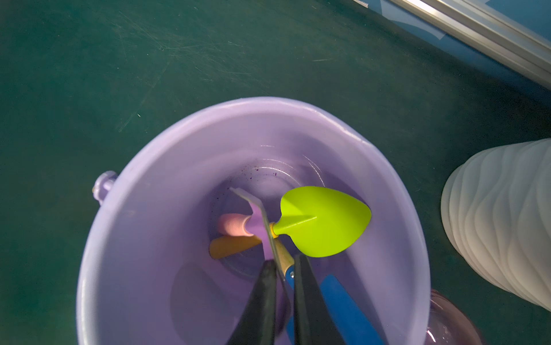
end effector lateral offset to the white ribbed plant pot located at (501, 223) - right: 10.3in
the white ribbed plant pot located at (501, 223) depth from viewpoint - 8.9in
